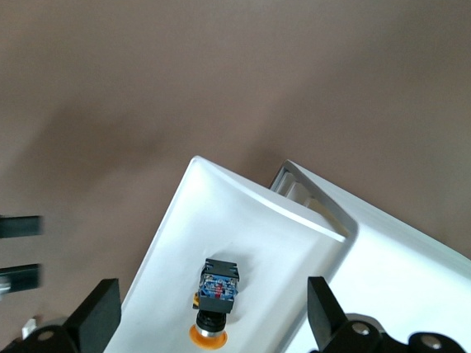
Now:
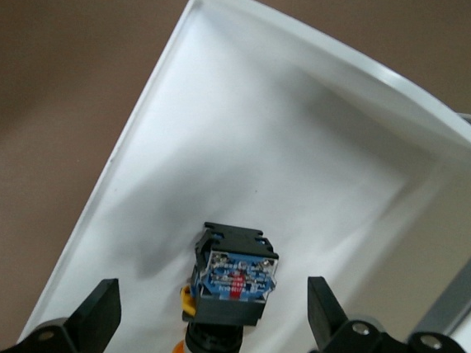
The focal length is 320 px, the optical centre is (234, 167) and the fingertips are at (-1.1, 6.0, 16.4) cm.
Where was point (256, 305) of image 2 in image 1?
[228, 302]
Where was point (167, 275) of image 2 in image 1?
[190, 286]
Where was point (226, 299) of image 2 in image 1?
[213, 298]
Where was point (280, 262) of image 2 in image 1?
[243, 280]
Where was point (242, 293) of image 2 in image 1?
[221, 295]
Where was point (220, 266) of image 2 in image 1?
[208, 281]
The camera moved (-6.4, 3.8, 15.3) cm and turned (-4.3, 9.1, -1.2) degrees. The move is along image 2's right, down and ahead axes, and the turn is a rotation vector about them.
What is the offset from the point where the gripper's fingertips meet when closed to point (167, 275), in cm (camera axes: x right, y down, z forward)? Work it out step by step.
In image 1: (190, 286)
Lens distortion: small
With the camera's turn undone = (190, 286) rotated by (4.3, -9.1, 1.2) degrees = (136, 262)
Parallax in x = 136 - 167 = -31 px
Pixels from centre = 136 - 234 = -98 px
Depth = (focal length · move right - pixels from centre · move ahead) / parallax = (320 · (-6.4) - (-98) · 15.3) / (-31) = (-2048 - (-1499.4)) / (-31) = -548.6 / (-31) = 17.7 cm
Right of the camera ≈ -3.8 cm
Down from the camera ≈ 6.1 cm
From the fingertips = (right, down, depth) - fingertips = (-3.8, 6.1, 17.7) - (-1.1, 6.0, 16.4) = (-2.7, 0.1, 1.3) cm
Would the fingertips close on that exact spot? maybe
